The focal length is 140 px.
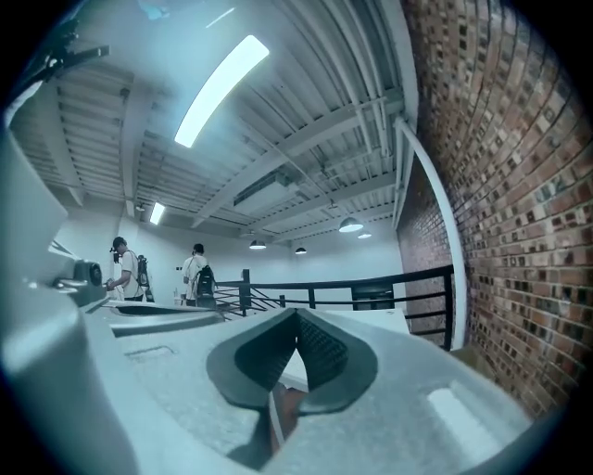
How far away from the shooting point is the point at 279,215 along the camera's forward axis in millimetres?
4283

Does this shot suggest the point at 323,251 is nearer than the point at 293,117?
No

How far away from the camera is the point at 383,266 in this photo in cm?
544.3

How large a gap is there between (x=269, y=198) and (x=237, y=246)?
126.77 inches

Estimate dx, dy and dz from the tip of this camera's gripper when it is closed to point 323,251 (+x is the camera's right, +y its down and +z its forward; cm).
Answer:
(125.0, 58.7, 664.2)

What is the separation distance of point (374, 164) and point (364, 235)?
297.1 centimetres

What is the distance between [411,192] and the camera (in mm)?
2052

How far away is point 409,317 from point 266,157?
8.935 feet

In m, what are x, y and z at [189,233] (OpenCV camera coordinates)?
(-3.517, -0.175, 3.896)

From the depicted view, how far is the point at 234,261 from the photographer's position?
5.096 metres

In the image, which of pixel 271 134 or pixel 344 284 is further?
pixel 271 134

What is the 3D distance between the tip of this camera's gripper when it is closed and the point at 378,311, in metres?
1.121

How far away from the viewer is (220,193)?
9.248 feet

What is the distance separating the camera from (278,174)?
8.024 feet

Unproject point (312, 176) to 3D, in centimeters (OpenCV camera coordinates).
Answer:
(26.6, -114.0, 245.8)

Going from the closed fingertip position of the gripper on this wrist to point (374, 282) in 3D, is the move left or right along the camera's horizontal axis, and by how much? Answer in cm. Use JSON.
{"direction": "right", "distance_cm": 74.9}

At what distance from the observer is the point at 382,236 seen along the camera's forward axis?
18.433ft

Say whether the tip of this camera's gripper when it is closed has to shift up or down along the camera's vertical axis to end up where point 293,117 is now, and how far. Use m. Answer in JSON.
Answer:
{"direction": "up", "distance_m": 1.655}

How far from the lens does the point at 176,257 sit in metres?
3.461

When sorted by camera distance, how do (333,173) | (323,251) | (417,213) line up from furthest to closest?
(323,251) > (333,173) > (417,213)

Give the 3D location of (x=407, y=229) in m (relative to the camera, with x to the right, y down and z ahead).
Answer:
(2.897, -0.243, 3.198)

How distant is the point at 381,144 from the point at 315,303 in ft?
7.367

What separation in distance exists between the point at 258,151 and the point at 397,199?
3.280 m

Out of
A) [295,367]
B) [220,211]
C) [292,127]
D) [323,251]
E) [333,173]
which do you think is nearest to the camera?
[295,367]

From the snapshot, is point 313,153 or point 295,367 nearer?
point 295,367

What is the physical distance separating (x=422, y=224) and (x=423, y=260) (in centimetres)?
72.0

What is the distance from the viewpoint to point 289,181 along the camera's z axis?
104.51 inches
